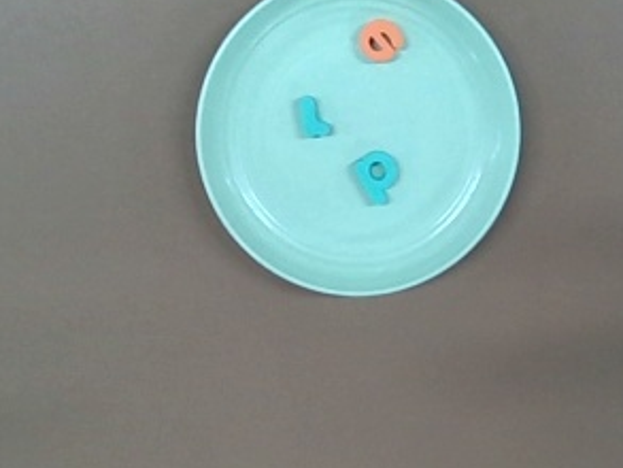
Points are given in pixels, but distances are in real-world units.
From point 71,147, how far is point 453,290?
266mm

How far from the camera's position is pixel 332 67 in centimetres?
51.8

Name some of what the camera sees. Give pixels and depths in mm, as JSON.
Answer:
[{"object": "green plate", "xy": [292, 211], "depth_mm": 537}]

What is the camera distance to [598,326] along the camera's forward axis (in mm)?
550

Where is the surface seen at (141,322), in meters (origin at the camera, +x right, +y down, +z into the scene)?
(-0.115, 0.060, 0.565)

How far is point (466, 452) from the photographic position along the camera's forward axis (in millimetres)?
574

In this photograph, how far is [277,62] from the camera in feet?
1.699

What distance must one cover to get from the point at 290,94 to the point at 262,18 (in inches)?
1.98

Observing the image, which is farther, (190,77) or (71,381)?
(71,381)

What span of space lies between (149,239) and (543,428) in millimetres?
302

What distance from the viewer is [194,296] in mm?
559

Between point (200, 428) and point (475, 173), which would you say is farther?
point (200, 428)

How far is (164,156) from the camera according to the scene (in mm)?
540

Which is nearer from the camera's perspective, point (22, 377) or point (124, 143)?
point (124, 143)

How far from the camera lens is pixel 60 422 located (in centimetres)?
58.3

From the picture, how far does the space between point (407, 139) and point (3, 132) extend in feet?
0.846

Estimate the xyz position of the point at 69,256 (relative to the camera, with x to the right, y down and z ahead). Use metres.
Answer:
(-0.160, 0.015, 0.557)

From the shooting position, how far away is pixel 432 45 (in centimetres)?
51.1
